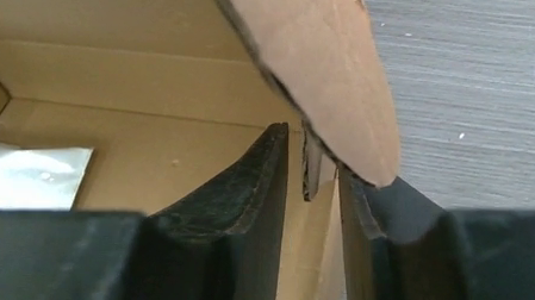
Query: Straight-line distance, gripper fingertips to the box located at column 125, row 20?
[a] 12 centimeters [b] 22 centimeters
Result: a
